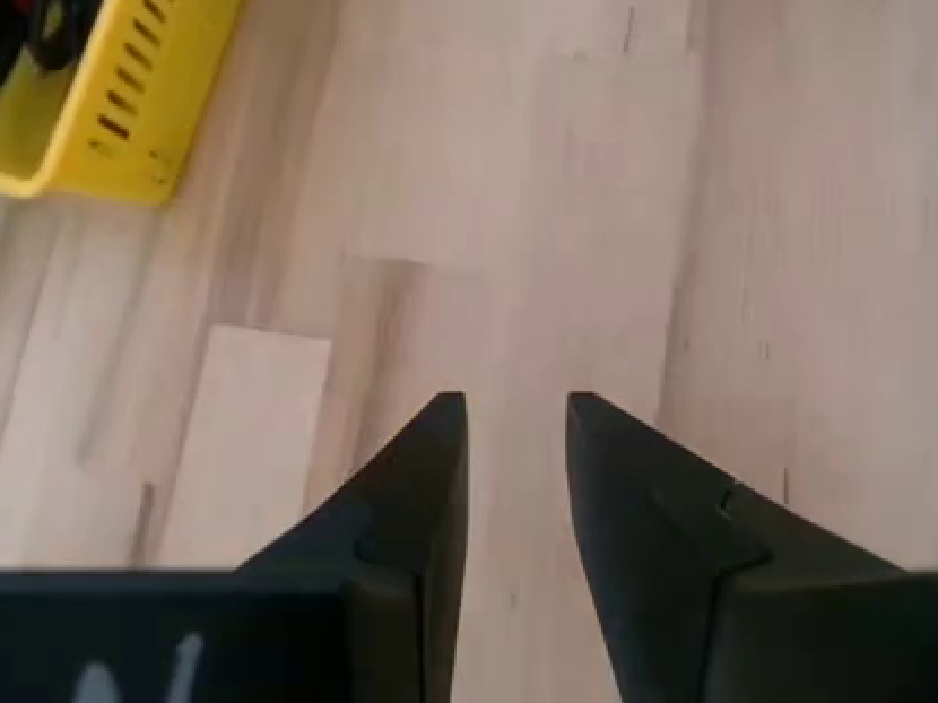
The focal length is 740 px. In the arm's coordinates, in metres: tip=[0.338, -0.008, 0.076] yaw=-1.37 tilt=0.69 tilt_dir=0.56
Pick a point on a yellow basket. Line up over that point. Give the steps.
Yellow basket: pixel (132, 116)
Spot straight below the gripper: (586, 467)
Offset right in the picture ~ -0.118 m
Offset up in the picture ~ 0.096 m
Picture right, in the arm's axes = (cos(yaw), sin(yaw)) = (cos(-1.37), sin(-1.37)) = (0.199, -0.980)
Picture up, in the arm's axes = (-sin(yaw), cos(yaw)) = (0.980, 0.199)
Move = offset right * picture right + offset up * picture up = -0.118 * (0.199, -0.980) + 0.096 * (0.980, 0.199) = (0.071, 0.135) m
Goal = tip + move = (0.338, -0.008) + (0.071, 0.135) = (0.409, 0.127) m
Length of the move = sqrt(0.071**2 + 0.135**2) = 0.153 m
Lined up already (within 0.02 m)? 0.153 >= 0.02, so no
